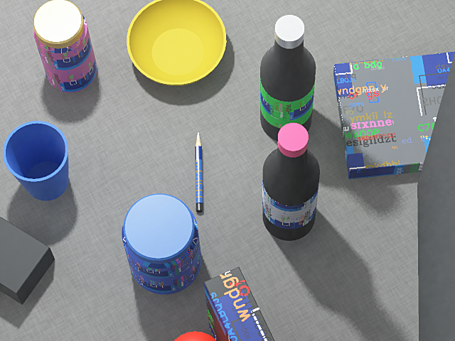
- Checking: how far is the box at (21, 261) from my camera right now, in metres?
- About 1.58 m
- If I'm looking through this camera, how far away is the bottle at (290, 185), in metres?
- About 1.48 m
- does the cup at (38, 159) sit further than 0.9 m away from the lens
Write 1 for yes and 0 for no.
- 1
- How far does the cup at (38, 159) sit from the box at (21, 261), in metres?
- About 0.14 m
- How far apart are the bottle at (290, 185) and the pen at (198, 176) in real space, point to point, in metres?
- About 0.19 m
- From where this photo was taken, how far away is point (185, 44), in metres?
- About 1.72 m
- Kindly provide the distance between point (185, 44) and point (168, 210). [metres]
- About 0.28 m
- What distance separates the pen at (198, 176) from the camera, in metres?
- About 1.65 m
